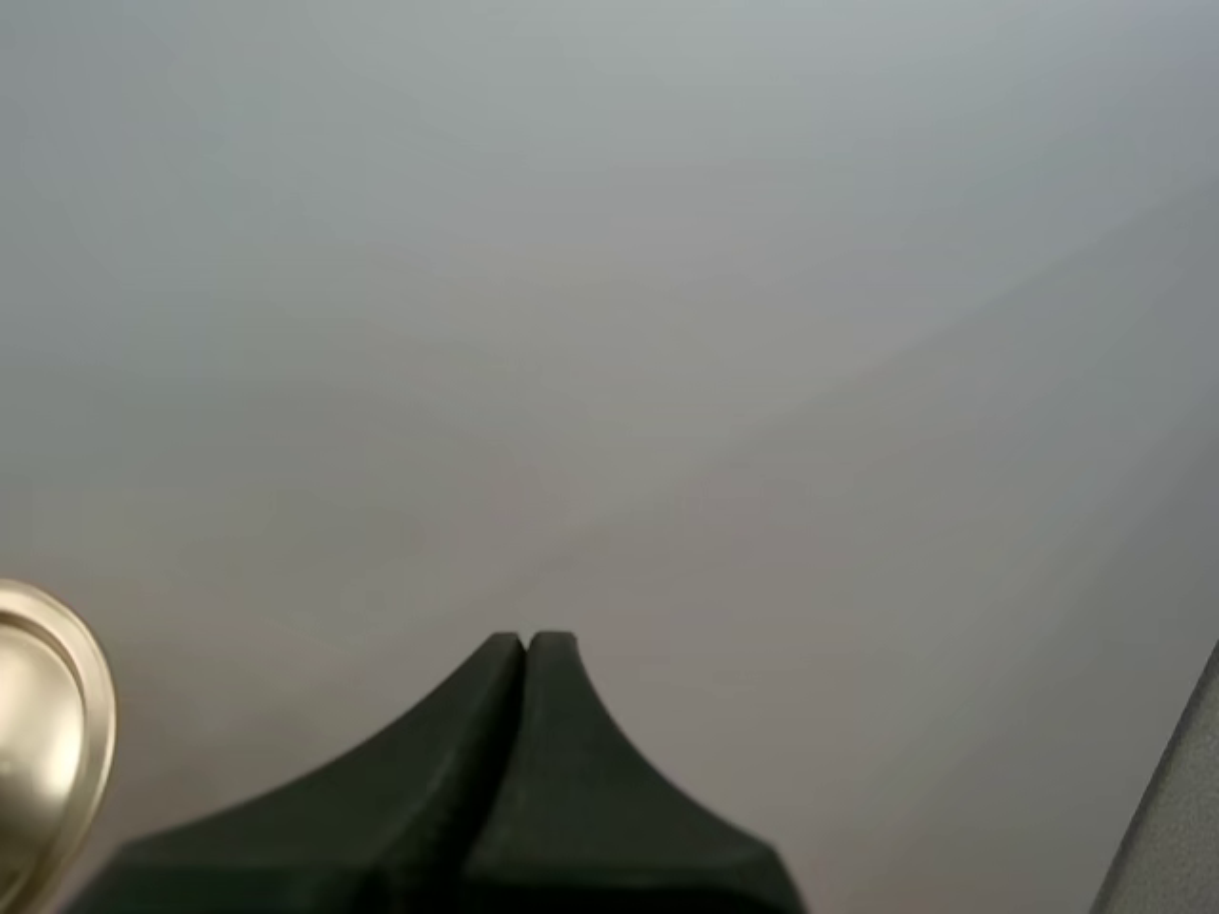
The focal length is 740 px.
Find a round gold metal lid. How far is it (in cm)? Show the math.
Position in the image: (58, 690)
Endpoints: (58, 602), (58, 878)
Size in pixels = 878 - 602 = 276 px
True size ~ 11.1 cm
Depth = focal length * true size / size in pixels = 740 * 11.1 / 276 = 29.8 cm
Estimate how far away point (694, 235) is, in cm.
33.5
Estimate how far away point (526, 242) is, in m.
0.333
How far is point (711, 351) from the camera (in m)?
0.354
